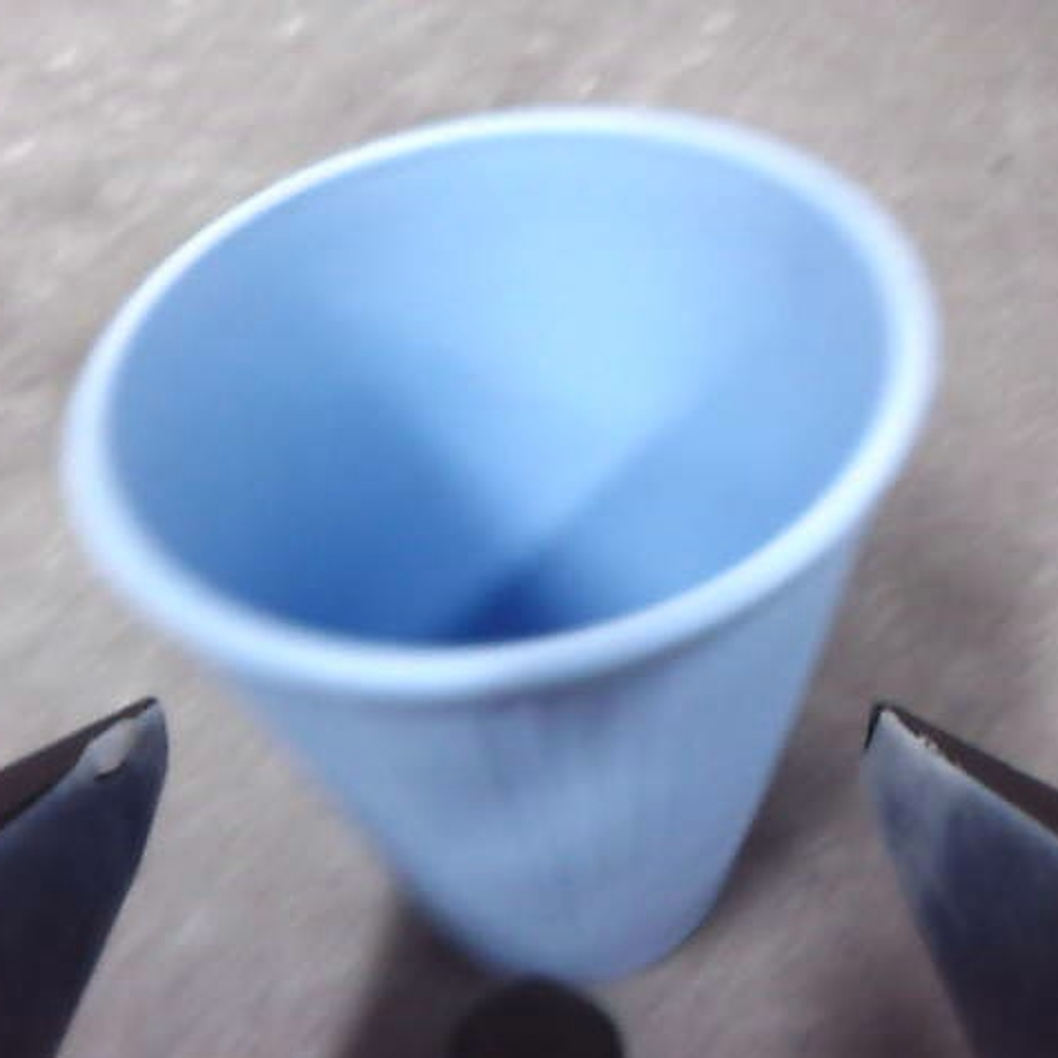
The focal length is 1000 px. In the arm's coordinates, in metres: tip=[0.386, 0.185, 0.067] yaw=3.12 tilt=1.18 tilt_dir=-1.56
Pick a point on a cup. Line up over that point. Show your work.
Cup: at (495, 444)
Where the gripper would land: (544, 907)
Offset right in the image ≈ -0.002 m
Offset up in the image ≈ 0.038 m
Image right, in the arm's axes = (cos(yaw), sin(yaw)) = (cos(3.12), sin(3.12)) = (-1.000, 0.022)
Image up, in the arm's axes = (-sin(yaw), cos(yaw)) = (-0.022, -1.000)
Move = offset right × image right + offset up × image up = -0.002 × (-1.000, 0.022) + 0.038 × (-0.022, -1.000) = (0.001, -0.038) m
Goal = tip + move = (0.386, 0.185) + (0.001, -0.038) = (0.387, 0.147) m
Length of the move = √(0.001² + (-0.038)²) = 0.038 m
Lined up to begin with (within 0.02 m)? 0.038 ≥ 0.02, so no
